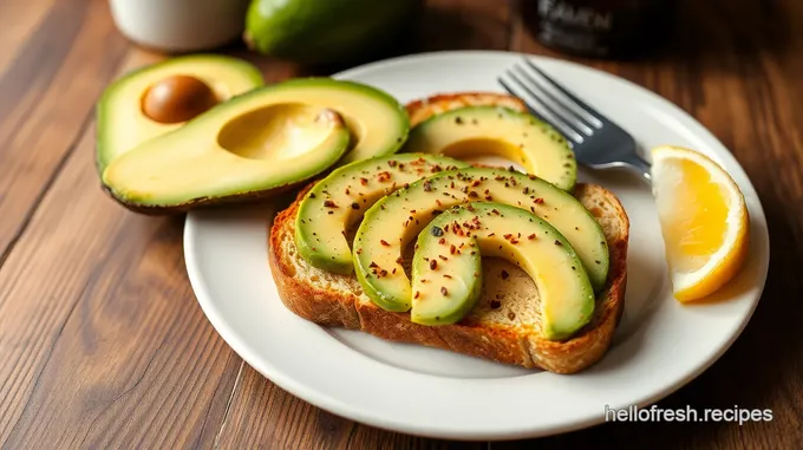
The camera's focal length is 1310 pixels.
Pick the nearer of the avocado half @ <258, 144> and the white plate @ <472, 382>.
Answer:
the white plate
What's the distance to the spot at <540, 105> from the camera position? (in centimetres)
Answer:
~59.2 cm
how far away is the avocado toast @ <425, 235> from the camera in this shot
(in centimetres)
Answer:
~47.7 cm
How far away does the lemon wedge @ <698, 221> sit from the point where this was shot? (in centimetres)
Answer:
~49.9 cm
